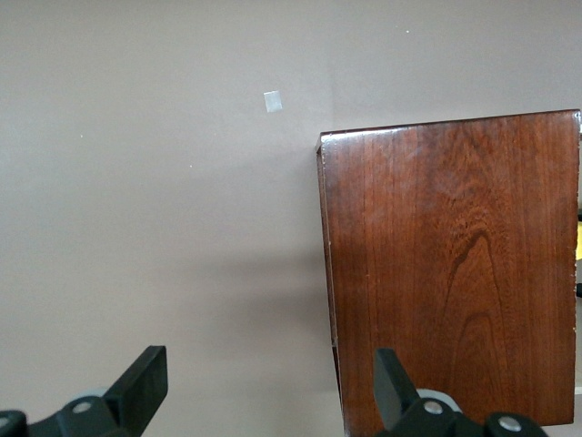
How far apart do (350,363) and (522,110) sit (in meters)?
0.47

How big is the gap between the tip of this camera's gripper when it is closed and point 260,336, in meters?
0.46

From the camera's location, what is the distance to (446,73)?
0.54 m

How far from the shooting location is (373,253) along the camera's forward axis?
36.6 cm

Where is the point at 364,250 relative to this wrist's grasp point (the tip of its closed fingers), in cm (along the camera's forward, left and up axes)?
(20.1, -8.3, 3.3)

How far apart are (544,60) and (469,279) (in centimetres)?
39.8

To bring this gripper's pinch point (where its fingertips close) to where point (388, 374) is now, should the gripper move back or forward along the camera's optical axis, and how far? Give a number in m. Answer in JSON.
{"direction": "back", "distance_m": 0.040}

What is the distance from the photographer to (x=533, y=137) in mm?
347

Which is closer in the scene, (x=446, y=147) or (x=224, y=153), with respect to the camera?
(x=446, y=147)

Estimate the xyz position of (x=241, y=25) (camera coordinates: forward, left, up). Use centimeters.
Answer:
(53.5, 8.0, 30.0)

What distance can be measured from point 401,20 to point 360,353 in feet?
1.57

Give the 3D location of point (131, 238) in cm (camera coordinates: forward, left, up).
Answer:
(58.6, 27.1, -2.6)

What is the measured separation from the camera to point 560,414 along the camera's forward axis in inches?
15.24

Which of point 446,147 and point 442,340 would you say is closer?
point 446,147

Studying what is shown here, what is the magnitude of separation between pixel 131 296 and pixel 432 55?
0.62 meters

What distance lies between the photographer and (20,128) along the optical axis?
0.56 metres

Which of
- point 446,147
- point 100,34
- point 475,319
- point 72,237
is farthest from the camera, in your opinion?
point 72,237

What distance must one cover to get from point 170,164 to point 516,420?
0.56 metres

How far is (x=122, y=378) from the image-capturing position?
0.12 meters

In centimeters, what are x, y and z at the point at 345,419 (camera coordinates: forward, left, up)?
(39.5, -5.8, -22.2)

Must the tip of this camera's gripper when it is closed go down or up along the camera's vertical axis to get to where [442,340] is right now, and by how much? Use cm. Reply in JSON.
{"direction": "down", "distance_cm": 6.5}

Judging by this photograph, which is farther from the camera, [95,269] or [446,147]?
[95,269]

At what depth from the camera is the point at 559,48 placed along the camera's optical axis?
0.53m

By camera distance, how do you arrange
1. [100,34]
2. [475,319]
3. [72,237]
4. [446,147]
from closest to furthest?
1. [446,147]
2. [475,319]
3. [100,34]
4. [72,237]

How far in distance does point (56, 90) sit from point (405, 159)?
549 millimetres

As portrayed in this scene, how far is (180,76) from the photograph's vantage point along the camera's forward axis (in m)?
0.55

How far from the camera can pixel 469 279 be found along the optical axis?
36.8 cm
